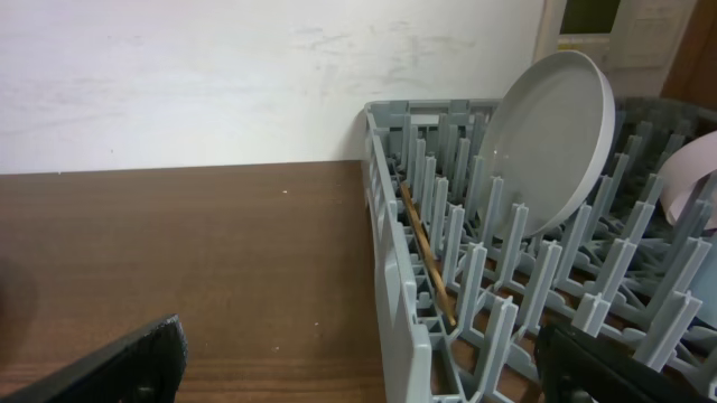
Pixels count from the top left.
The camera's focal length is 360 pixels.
I need to know whether the plate near (551, 127) is less than 100 millimetres from the hand's fingertips.
(1) Yes
(2) No
(2) No
